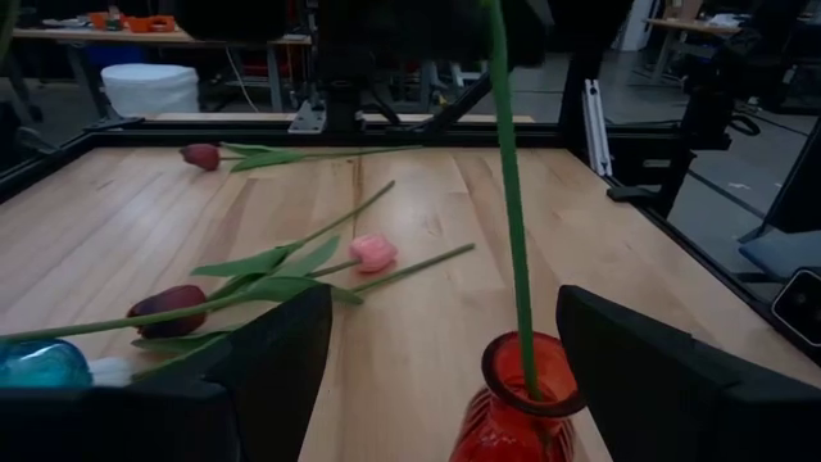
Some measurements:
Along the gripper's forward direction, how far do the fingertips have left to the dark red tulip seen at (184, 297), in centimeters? Approx. 17 cm.
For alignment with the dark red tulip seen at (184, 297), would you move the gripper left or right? left
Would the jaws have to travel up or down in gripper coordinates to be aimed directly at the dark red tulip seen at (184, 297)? Down.
